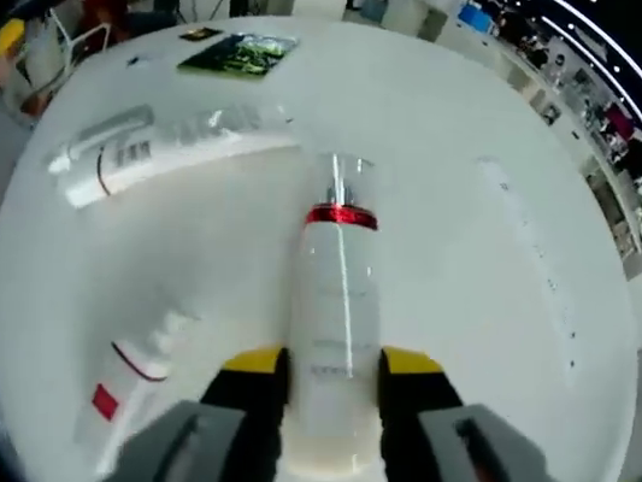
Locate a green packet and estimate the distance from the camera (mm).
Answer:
(236, 53), 241 mm

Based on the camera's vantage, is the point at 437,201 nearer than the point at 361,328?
No

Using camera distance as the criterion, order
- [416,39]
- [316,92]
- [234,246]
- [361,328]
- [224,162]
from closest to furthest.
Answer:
1. [361,328]
2. [234,246]
3. [224,162]
4. [316,92]
5. [416,39]

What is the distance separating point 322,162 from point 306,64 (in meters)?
0.172

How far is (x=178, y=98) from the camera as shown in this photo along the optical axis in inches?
7.49

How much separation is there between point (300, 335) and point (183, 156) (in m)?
0.132

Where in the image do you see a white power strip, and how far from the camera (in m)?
(537, 251), 0.198 m

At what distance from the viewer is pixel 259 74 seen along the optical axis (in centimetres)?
22.3

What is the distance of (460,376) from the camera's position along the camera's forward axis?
0.131 m

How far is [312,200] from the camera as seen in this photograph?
16.5cm

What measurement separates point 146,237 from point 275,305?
0.092m

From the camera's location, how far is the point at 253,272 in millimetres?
137

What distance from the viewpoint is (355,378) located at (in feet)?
0.286

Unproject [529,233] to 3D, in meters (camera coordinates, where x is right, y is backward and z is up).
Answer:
(0.226, -0.206, 0.008)

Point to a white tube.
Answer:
[110, 171]

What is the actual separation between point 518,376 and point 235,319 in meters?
0.217

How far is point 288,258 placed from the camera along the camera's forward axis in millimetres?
145

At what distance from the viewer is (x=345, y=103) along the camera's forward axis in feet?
0.735

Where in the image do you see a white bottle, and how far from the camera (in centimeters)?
[336,304], 9.6 centimeters

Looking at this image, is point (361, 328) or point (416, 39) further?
point (416, 39)

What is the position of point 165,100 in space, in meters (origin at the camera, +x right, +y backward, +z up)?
(-0.155, -0.187, 0.138)
